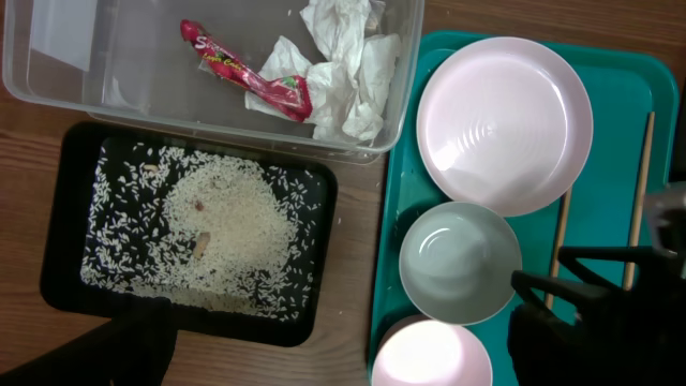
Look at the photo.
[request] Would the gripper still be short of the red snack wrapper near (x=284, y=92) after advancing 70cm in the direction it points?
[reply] no
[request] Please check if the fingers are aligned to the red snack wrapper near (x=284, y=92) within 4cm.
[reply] no
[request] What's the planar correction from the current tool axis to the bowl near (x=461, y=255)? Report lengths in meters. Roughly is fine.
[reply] The gripper should go 0.13m right and 0.16m down.
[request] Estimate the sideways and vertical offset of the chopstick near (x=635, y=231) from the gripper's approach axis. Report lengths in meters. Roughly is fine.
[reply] Shift 0.33m right and 0.13m down.
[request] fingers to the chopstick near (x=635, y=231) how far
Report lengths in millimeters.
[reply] Approximately 437mm.
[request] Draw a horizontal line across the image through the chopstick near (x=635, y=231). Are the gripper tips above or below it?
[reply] The gripper tips appear below the chopstick near (x=635, y=231) in the image.
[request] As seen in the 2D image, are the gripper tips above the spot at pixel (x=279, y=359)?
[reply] Yes.
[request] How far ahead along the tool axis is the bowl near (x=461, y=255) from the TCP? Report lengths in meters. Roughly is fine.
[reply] Around 0.24m forward.
